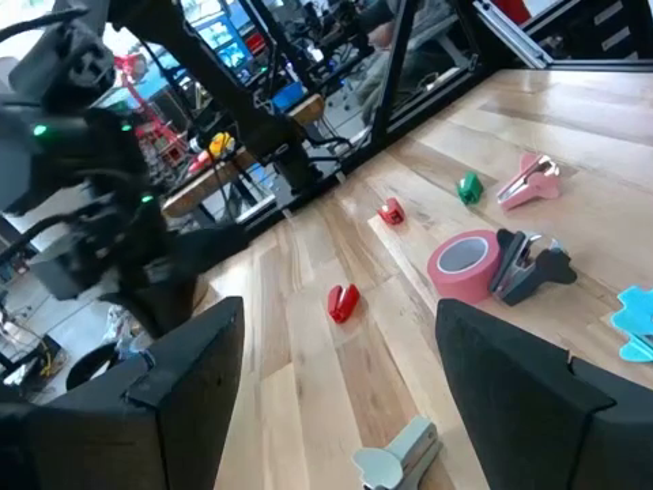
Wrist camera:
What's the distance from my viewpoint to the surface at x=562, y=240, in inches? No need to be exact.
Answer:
14 inches.
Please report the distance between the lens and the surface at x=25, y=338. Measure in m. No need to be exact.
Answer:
3.94 metres.
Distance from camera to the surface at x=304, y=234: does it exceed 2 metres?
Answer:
No.
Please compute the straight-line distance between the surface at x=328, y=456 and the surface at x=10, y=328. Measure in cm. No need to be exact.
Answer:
472 centimetres.
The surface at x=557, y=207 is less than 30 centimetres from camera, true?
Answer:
No.
